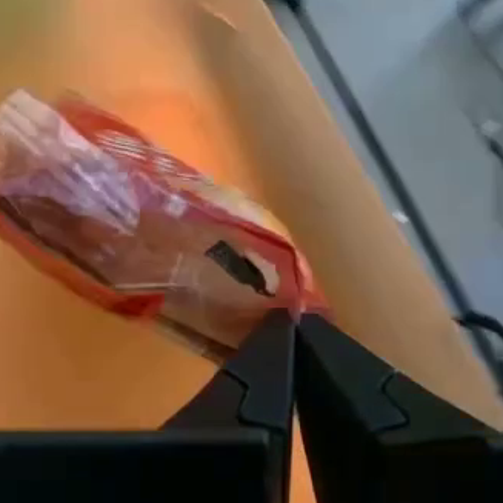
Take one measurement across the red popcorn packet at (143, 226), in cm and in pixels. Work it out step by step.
True span ≈ 3.8 cm
Endpoints: (96, 303), (182, 163)
Apparent span = √((182 - 96)² + (303 - 163)²) = 164 px
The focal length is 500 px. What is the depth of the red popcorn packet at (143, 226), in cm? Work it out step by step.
Distance from the camera = focal length × true span / apparent span = 500 × 3.8 / 164 = 11.6 cm
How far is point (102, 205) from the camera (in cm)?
11.0
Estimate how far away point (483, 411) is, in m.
0.19
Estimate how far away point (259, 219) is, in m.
0.11
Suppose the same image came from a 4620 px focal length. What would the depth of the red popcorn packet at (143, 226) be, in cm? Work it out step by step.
Distance from the camera = focal length × true span / apparent span = 4620 × 3.8 / 164 = 107.0 cm
